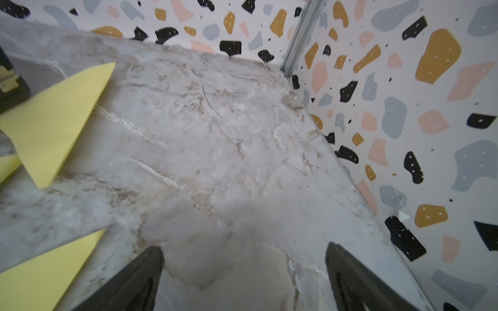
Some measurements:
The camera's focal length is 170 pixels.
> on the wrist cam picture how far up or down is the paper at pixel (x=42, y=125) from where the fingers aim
Up by 1.3 inches
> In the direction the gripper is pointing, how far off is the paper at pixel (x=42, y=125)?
4.3 inches
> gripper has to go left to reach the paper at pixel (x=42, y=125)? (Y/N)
Y
